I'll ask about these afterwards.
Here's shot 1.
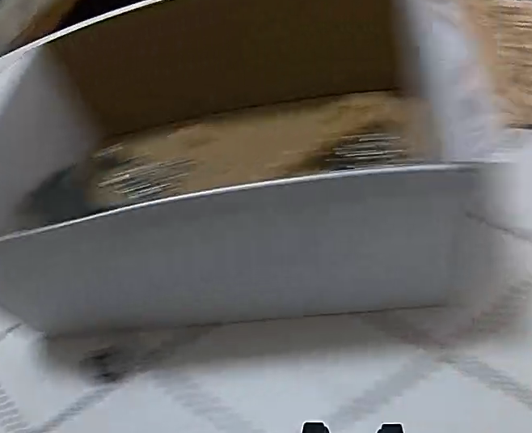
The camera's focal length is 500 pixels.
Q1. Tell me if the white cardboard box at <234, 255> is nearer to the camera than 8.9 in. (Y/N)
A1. Y

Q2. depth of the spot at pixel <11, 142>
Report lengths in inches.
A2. 7.7

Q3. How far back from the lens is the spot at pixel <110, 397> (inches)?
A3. 6.8

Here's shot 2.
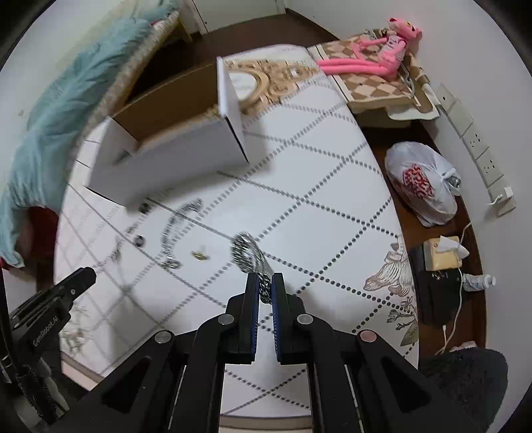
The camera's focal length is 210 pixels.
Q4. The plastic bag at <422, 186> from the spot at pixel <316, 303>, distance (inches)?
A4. 18.9

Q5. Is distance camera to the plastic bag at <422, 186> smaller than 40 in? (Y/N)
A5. Y

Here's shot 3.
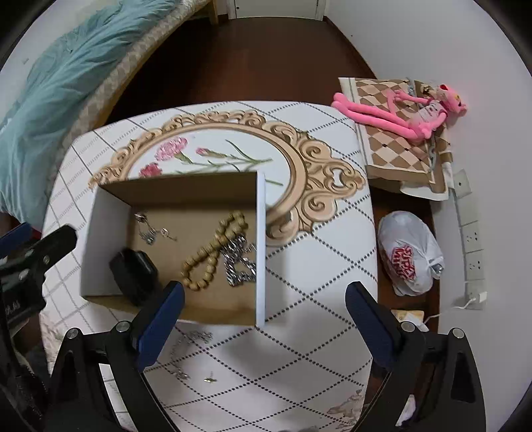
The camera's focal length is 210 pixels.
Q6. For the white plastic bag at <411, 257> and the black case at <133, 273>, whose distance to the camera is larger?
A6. white plastic bag

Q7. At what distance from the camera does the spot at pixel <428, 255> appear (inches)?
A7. 18.4

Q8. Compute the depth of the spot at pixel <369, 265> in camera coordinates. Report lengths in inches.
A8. 8.1

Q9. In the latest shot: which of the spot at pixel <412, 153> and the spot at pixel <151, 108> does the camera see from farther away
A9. spot at pixel <151, 108>

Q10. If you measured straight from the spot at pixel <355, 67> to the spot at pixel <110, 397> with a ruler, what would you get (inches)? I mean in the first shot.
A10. 6.8

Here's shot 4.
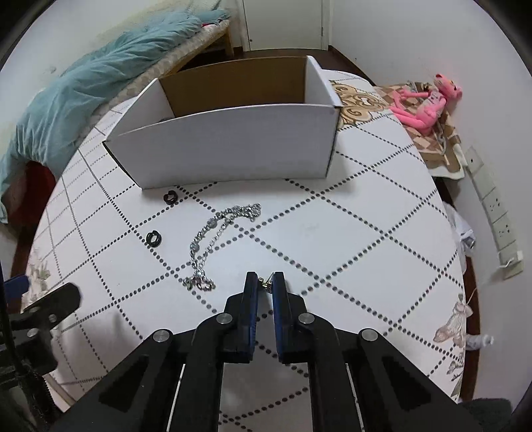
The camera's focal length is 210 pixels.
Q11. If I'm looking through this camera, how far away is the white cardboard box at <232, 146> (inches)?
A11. 5.3

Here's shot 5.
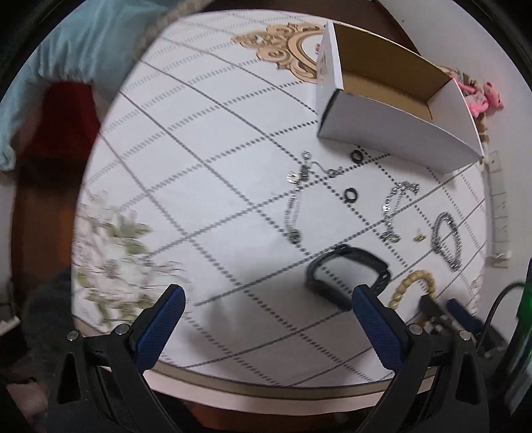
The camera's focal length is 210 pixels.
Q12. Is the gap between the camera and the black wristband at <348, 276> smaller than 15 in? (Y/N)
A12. Y

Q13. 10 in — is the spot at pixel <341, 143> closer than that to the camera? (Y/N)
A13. Y

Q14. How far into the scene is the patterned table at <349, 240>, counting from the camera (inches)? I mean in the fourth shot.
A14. 5.4

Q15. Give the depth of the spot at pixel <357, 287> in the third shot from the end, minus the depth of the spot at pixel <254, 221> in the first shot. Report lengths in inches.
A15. -1.1

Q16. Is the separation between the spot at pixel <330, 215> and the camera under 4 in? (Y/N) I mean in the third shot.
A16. N

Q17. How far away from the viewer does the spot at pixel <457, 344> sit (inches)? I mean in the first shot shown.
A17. 5.9

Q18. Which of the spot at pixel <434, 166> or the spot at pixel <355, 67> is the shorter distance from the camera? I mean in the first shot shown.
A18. spot at pixel <434, 166>

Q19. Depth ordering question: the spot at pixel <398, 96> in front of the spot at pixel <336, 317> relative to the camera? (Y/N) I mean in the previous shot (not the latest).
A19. N

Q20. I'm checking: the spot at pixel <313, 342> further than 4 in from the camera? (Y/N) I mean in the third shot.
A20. Y

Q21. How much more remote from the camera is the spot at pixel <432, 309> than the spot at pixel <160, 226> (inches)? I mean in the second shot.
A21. 9.0

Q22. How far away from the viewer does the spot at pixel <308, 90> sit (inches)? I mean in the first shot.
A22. 9.1

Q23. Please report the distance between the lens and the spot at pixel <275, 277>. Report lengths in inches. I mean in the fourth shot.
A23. 4.5

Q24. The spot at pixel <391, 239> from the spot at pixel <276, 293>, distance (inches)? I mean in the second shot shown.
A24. 4.7

